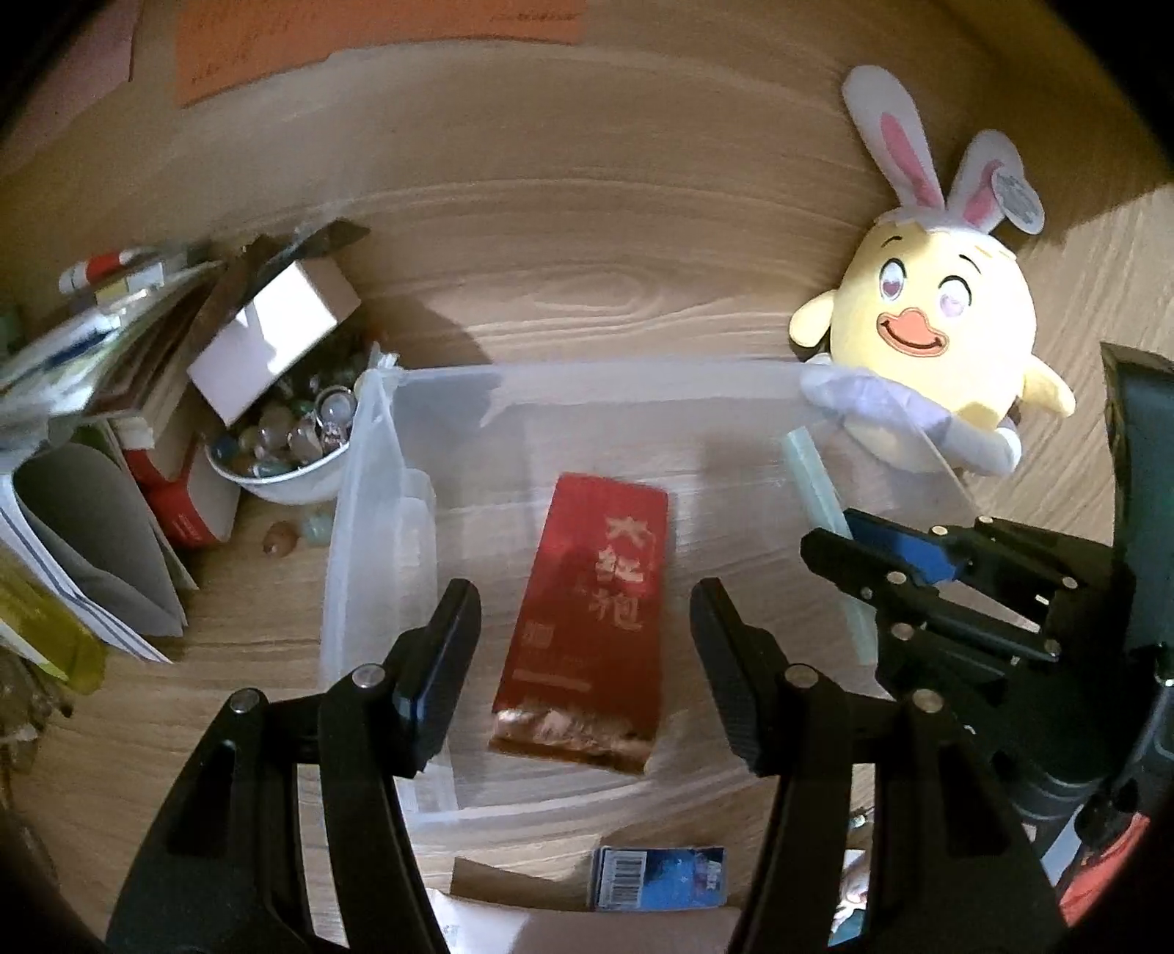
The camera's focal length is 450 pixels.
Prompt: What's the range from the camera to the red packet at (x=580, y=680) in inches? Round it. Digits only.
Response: 6

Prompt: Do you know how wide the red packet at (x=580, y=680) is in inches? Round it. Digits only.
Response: 2

